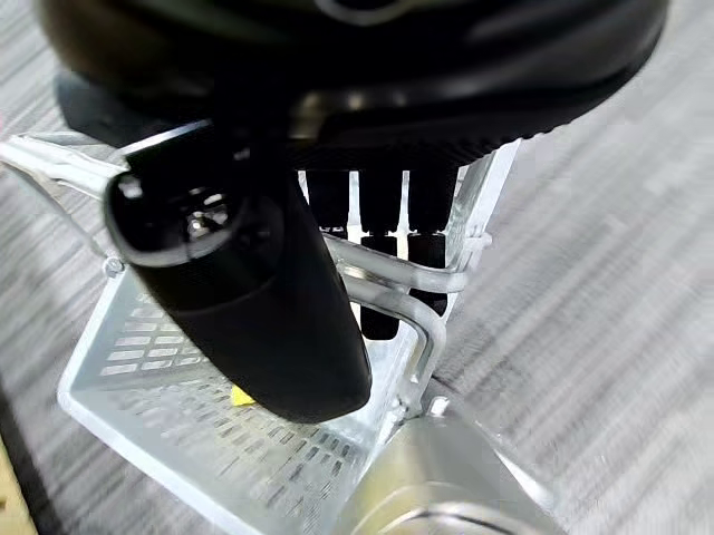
point column 18, row 376 distance from viewpoint (millimetres):
711
more remote of point column 435, row 457 and point column 591, row 226:
point column 591, row 226
depth of point column 635, row 365 (millimetres):
524
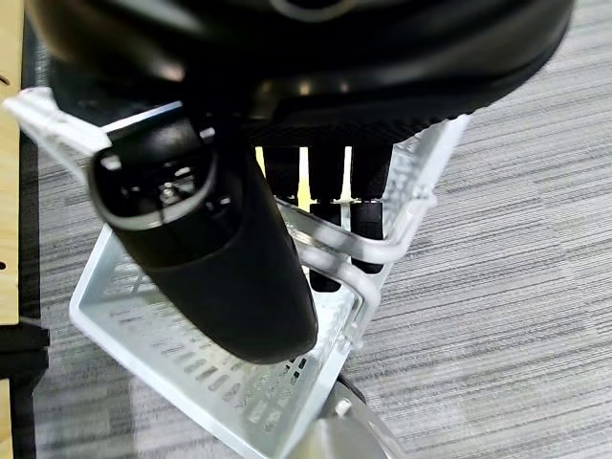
point column 177, row 320 distance from viewpoint (millimetres):
328
more remote of point column 43, row 251 and point column 322, row 135:
point column 43, row 251
depth of point column 567, row 168 (millimetres):
596
